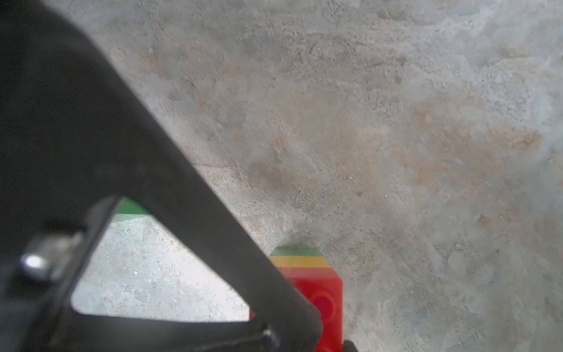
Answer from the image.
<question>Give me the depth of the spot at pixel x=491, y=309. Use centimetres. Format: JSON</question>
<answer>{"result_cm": 16.3}</answer>
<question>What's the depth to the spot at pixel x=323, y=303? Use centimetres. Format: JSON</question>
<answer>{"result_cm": 7.6}</answer>
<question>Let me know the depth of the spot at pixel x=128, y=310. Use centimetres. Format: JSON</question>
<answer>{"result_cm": 18.5}</answer>
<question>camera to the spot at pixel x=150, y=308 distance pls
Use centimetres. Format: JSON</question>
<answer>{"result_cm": 18.3}</answer>
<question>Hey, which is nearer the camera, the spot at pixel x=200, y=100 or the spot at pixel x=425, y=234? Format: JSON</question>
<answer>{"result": "spot at pixel x=425, y=234"}</answer>
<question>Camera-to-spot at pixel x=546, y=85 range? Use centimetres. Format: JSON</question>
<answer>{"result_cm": 18.3}</answer>
